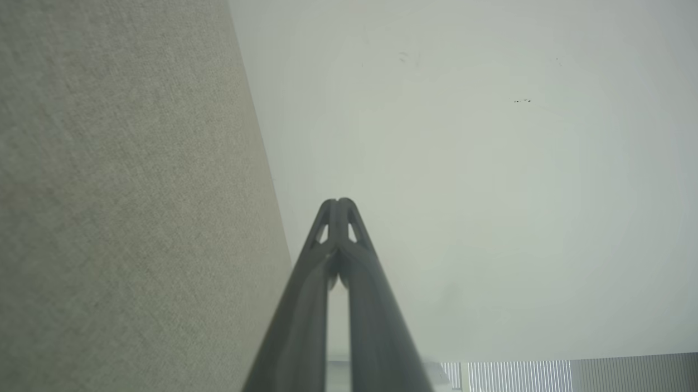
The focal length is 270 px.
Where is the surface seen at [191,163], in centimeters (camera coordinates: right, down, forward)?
(-13.2, -2.7, 22.8)

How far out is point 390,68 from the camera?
0.53 m

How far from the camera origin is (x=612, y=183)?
2.097 ft

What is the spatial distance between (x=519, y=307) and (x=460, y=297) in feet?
0.64

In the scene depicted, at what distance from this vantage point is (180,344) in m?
0.21

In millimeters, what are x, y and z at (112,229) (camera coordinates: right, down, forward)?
(-137, 19, 155)

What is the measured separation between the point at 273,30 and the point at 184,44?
13.06 inches

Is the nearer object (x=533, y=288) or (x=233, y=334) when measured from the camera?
(x=233, y=334)

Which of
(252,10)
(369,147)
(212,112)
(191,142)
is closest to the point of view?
(191,142)

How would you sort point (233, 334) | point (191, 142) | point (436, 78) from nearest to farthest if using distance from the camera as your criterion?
point (191, 142)
point (233, 334)
point (436, 78)

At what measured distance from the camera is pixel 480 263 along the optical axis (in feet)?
2.58

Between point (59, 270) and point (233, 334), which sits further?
point (233, 334)

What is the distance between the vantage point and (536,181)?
0.65 meters

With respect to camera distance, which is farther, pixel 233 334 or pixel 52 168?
pixel 233 334

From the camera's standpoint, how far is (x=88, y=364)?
0.464ft

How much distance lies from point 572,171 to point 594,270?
0.34 metres

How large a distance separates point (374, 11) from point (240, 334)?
54.4cm

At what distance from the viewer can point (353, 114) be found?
23.23 inches

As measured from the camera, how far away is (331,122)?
0.60 metres

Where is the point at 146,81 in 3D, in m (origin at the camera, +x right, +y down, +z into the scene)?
(-0.138, -0.078, 0.179)

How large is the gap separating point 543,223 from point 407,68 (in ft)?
1.76

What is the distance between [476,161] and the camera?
25.11 inches

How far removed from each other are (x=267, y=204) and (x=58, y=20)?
11.79 inches
